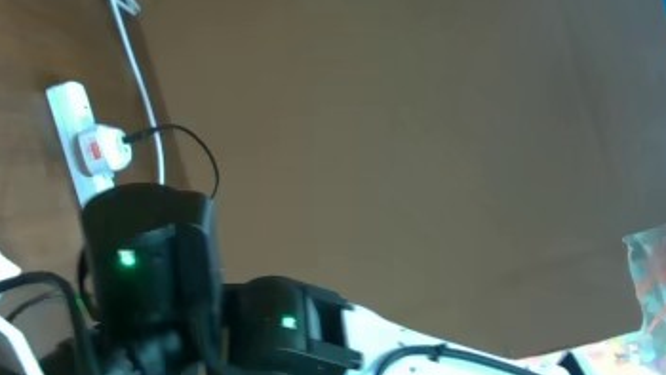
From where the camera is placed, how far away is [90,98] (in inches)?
28.55

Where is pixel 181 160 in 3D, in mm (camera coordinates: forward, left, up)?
(1019, 256, 45)

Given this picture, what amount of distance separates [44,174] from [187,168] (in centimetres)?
45.5

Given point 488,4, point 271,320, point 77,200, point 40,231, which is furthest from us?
point 488,4

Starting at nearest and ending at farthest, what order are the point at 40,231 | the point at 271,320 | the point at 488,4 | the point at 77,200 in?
the point at 271,320 → the point at 40,231 → the point at 77,200 → the point at 488,4

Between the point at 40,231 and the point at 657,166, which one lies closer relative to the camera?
the point at 40,231

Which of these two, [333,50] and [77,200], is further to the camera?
[333,50]

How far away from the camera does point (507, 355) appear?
3.384 feet

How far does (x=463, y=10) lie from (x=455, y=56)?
0.07 meters

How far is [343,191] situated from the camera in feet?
3.34

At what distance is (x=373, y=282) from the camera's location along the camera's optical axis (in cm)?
102.9

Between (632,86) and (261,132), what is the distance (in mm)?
567

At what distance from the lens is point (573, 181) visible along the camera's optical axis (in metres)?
1.00

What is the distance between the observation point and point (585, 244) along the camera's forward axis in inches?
39.85

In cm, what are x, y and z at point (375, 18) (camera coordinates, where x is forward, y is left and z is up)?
(99.4, -6.3, 26.4)

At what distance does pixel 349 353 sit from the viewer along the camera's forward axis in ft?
1.15

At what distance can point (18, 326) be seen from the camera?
1.511ft

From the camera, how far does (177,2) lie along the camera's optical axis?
100.7 cm

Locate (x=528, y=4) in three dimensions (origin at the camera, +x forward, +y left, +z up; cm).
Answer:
(98.4, -28.9, 27.4)

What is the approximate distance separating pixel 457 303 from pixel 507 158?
0.24 meters

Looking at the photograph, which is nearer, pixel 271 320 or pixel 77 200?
pixel 271 320

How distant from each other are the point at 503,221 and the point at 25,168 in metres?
0.73

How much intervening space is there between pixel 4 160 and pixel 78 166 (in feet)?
0.36
